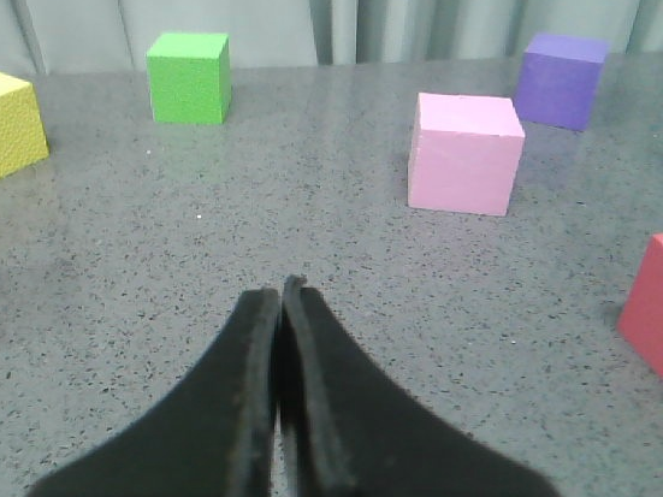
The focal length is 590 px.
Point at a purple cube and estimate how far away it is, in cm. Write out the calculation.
Position in the image: (562, 66)
Edge pixels: (550, 124), (569, 36)
Span in pixels = √((569 - 550)² + (124 - 36)²) = 90 px
Actual span ≈ 7.8 cm
Distance = focal length · actual span / span in pixels = 590 · 7.8 / 90 = 51.1 cm
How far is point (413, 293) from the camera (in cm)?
32.6
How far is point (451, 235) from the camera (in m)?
0.37
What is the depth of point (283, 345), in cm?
10.9
